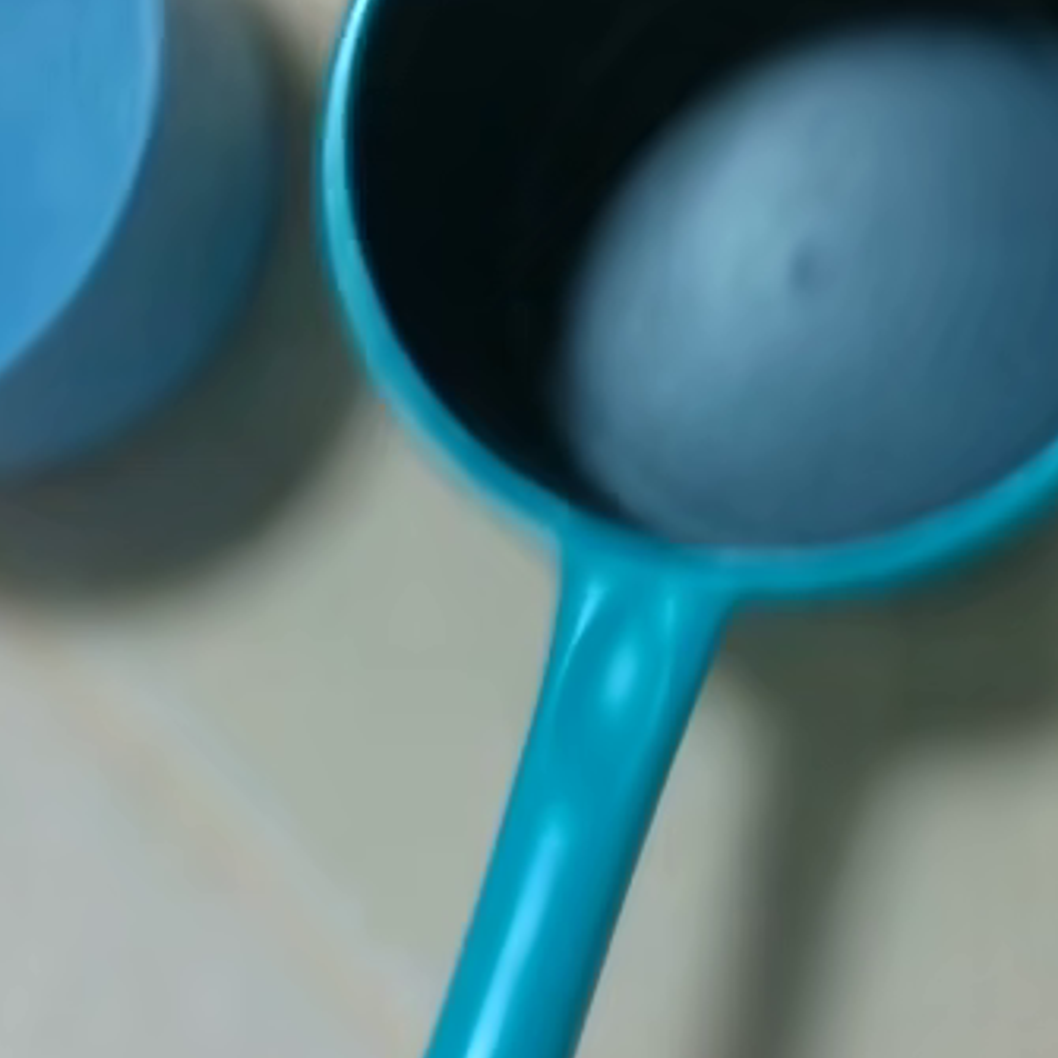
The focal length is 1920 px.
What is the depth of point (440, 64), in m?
0.247
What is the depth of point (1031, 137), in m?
0.260
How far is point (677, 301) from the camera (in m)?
0.271
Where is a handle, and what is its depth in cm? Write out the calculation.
Location: (639, 633)
Edges: (488, 879), (615, 918)
Apparent span = √((615 - 488)² + (918 - 879)²) = 133 px
True span ≈ 1.5 cm
Distance = focal length · true span / apparent span = 1920 · 1.5 / 133 = 21.7 cm
